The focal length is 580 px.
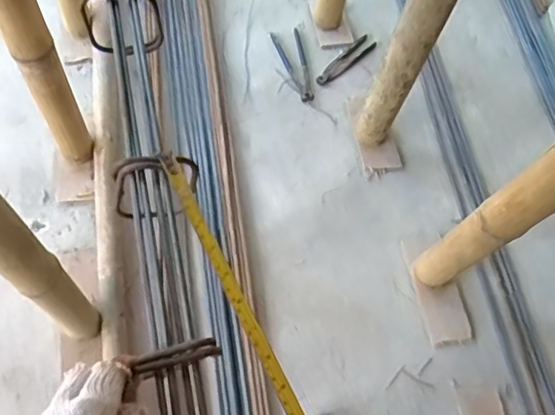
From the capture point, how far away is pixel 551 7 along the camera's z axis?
1.730 meters

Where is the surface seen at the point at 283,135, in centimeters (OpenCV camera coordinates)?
(1.7, -19.8, 158.6)

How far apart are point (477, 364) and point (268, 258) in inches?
22.00

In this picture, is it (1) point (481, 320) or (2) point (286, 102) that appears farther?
(2) point (286, 102)

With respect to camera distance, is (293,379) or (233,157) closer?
(293,379)

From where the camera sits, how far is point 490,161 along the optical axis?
1.549 m

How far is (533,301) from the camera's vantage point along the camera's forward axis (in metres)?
1.477

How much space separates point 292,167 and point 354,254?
0.289 meters

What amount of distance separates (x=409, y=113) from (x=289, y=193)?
403 mm

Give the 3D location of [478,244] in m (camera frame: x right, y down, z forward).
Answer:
(0.382, 0.071, 1.100)

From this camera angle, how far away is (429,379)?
1.357 metres

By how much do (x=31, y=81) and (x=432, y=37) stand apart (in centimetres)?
81.1

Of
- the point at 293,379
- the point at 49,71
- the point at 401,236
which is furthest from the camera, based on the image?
the point at 401,236

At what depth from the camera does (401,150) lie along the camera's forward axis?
1.575m

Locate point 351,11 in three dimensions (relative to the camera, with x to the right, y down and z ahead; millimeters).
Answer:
(224, -595, 1756)

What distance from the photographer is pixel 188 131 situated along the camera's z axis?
152.7 centimetres

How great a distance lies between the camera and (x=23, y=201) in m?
1.472

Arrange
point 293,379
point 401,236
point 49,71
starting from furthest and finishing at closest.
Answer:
point 401,236 > point 293,379 > point 49,71

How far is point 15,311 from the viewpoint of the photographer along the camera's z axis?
1374 mm

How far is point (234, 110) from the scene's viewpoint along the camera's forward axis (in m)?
1.589

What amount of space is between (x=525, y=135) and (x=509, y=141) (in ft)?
0.160

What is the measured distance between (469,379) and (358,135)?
0.683 m

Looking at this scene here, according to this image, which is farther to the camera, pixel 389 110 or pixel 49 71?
pixel 389 110
